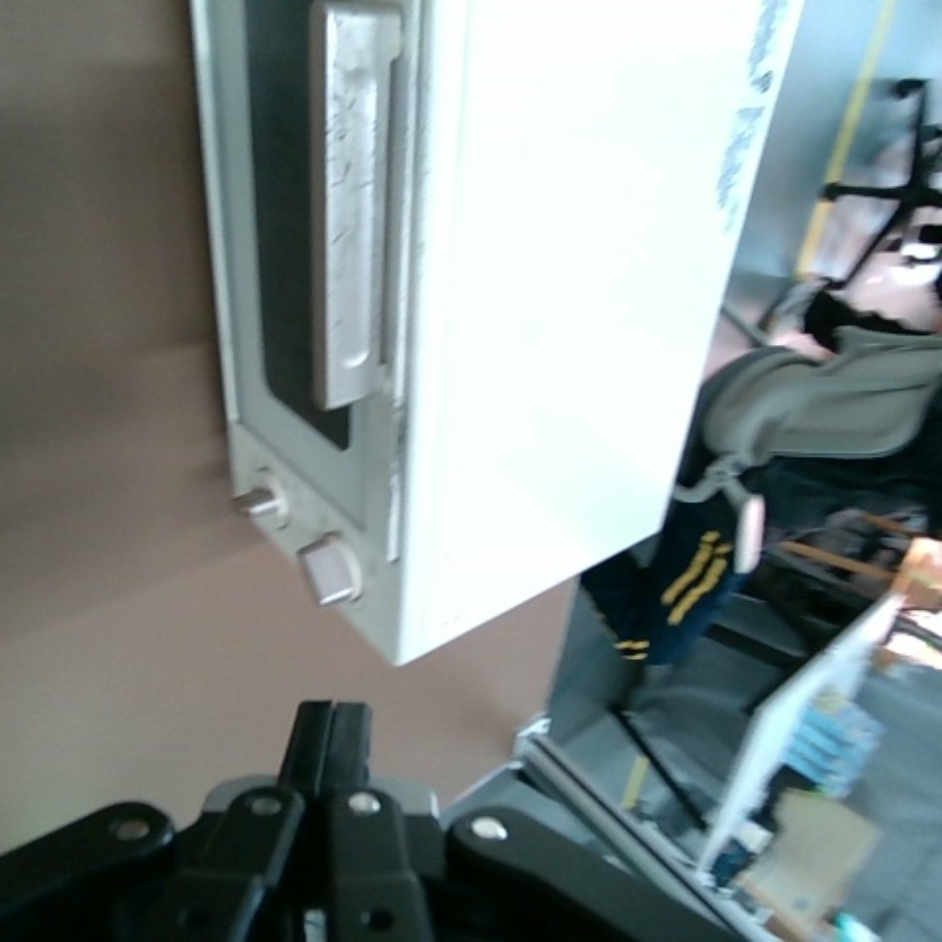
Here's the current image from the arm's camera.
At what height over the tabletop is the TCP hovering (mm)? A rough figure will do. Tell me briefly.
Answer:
The tips are 318 mm up.
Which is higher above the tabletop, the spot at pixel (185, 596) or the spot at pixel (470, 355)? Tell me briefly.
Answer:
It's the spot at pixel (470, 355).
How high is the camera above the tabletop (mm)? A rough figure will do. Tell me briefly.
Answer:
The camera is at 404 mm.
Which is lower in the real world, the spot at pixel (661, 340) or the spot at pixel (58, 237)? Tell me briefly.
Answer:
It's the spot at pixel (58, 237).
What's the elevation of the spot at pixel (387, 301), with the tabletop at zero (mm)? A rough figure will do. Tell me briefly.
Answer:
It's 193 mm up.
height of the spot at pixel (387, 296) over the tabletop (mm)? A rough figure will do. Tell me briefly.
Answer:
It's 193 mm up.
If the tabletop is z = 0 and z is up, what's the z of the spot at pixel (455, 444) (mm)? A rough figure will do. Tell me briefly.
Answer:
Its height is 206 mm.
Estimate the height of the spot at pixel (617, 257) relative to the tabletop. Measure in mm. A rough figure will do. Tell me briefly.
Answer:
Its height is 207 mm.
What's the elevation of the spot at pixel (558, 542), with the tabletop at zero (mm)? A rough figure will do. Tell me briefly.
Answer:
It's 206 mm up.
